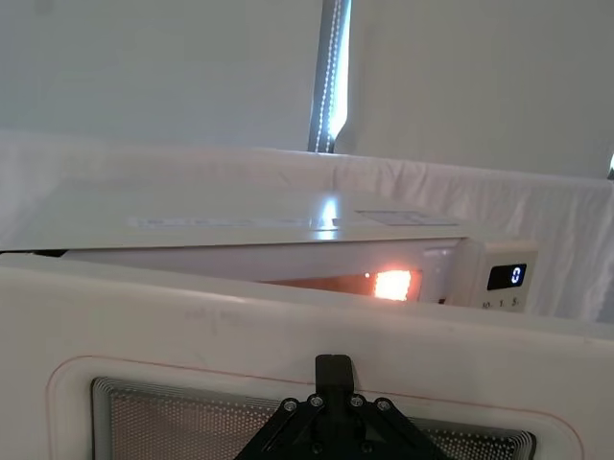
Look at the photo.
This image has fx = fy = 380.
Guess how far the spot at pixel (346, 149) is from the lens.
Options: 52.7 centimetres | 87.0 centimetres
87.0 centimetres
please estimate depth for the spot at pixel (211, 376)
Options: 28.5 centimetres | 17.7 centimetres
17.7 centimetres
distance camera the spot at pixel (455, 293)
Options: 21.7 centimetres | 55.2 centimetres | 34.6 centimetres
34.6 centimetres
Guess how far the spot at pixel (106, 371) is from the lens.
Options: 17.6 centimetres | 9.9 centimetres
17.6 centimetres
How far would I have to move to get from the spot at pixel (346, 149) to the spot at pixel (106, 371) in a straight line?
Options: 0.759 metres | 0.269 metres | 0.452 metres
0.759 metres
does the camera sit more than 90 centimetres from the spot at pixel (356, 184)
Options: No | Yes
No
